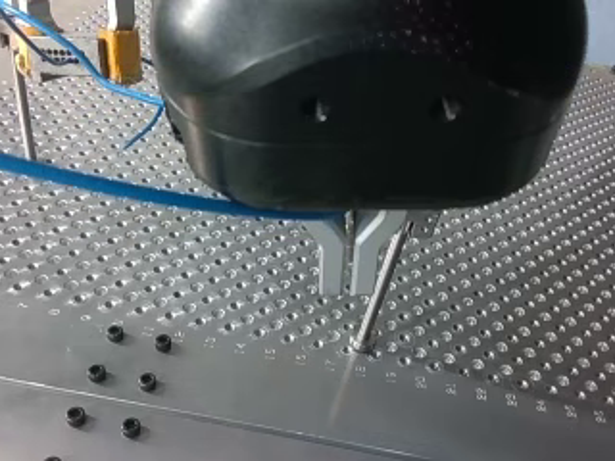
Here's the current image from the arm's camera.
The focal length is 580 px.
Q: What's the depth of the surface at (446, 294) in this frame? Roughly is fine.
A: 45 cm.
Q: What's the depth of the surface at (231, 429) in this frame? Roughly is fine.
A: 33 cm.
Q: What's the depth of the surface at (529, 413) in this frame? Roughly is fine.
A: 38 cm.
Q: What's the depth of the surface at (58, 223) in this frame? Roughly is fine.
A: 44 cm.
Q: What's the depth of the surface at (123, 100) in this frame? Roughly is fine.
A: 59 cm.
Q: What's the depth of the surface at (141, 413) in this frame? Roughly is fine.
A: 33 cm.
